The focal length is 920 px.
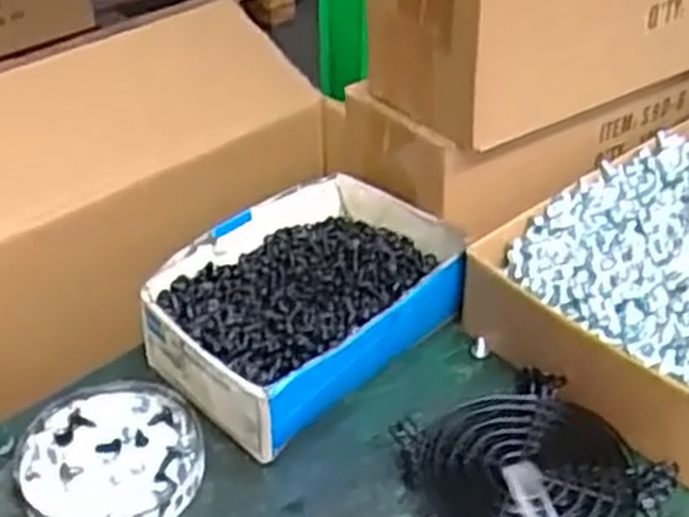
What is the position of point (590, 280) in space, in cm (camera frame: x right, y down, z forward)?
(12.3, 1.1, 46.4)

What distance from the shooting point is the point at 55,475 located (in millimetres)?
439

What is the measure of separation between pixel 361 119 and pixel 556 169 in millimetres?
122

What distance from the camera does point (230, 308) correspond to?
0.499 meters

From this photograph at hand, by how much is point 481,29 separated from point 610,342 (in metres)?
0.161

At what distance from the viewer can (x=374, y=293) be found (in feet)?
1.689

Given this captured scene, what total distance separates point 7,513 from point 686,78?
46.9 cm

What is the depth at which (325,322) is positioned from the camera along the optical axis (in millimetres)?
498

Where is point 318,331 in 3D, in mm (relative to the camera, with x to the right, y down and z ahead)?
(-14, 39, 490)

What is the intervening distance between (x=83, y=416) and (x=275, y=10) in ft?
7.421

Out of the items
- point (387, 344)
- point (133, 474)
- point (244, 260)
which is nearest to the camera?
point (133, 474)

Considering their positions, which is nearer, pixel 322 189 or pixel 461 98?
pixel 461 98

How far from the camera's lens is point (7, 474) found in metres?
0.444

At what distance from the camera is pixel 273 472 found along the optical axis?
44.5 cm

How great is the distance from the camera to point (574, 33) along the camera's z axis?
1.597 feet

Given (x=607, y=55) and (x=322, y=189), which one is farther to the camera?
(x=322, y=189)

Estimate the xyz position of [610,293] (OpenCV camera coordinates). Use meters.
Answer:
(0.131, 0.017, 0.456)

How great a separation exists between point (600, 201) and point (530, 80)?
0.088m

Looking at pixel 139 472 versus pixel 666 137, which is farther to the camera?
pixel 666 137

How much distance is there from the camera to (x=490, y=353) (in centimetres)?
50.1

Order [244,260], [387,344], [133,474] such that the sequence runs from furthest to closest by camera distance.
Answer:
[244,260]
[387,344]
[133,474]

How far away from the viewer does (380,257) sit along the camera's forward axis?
1.731ft

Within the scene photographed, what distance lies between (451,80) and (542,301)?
12.3 cm
